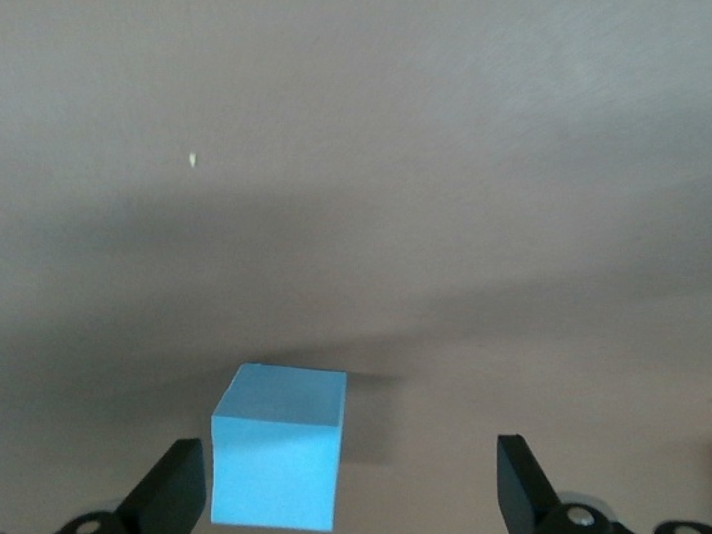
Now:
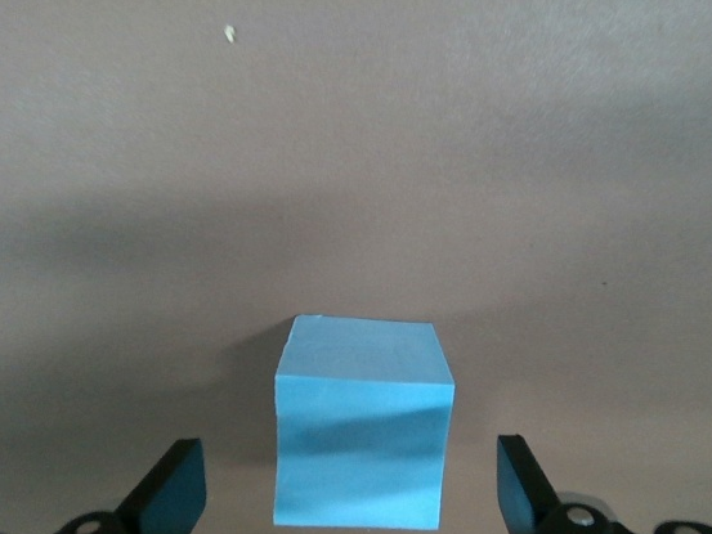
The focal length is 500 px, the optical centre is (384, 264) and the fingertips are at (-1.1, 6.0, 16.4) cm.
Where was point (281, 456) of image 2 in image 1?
[215, 474]
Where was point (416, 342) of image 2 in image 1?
[325, 389]
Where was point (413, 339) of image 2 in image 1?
[324, 385]
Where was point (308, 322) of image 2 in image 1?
[249, 370]
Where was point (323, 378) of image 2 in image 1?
[244, 418]
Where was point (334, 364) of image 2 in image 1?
[255, 407]
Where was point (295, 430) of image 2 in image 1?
[226, 456]
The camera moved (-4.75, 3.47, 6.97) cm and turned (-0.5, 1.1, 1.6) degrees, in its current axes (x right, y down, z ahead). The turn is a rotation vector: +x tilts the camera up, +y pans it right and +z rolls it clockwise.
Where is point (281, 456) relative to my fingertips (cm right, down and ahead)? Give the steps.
Match in image 1: (215, 474)
Lens distortion: small
Without the rotation = (215, 474) rotated by (0.5, -1.1, -1.6) degrees = (211, 475)
Disparity in x = 211 - 281 = -70 px
Pixels from centre = 211 - 384 = -173 px
Depth = (focal length × move right - pixels from centre × move ahead) / disparity = (500 × (-4.75) - (-173) × 6.97) / (-70) = (-2375 - (-1205.81)) / (-70) = -1169.19 / (-70) = 16.7 cm
Right of the camera = (x - centre x) × depth / focal length = (281 - 384) × 16.7 / 500 = -3.4 cm
Down from the camera = (y - centre y) × depth / focal length = (456 - 264) × 16.7 / 500 = 6.4 cm
From the fingertips = (right, down, depth) - fingertips = (-3.4, 6.4, 16.7) - (-1.1, 6.0, 16.4) = (-2.3, 0.4, 0.3) cm
Would closing now pinch that exact spot? maybe
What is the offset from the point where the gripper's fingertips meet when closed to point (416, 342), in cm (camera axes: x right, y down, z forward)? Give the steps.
Match in image 1: (325, 389)
Lens distortion: small
Without the rotation = (325, 389) rotated by (0.5, -1.1, -1.6) degrees = (319, 386)
Disparity in x = 319 - 416 = -97 px
Pixels from centre = 319 - 384 = -65 px
Depth = (focal length × move right - pixels from centre × move ahead) / disparity = (500 × (-4.75) - (-65) × 6.97) / (-97) = (-2375 - (-453.05)) / (-97) = -1921.95 / (-97) = 19.8 cm
Right of the camera = (x - centre x) × depth / focal length = (416 - 384) × 19.8 / 500 = 1.3 cm
Down from the camera = (y - centre y) × depth / focal length = (342 - 264) × 19.8 / 500 = 3.1 cm
From the fingertips = (right, down, depth) - fingertips = (1.3, 3.1, 19.8) - (-1.1, 6.0, 16.4) = (2.4, -2.9, 3.4) cm
Would closing now pinch that exact spot? no
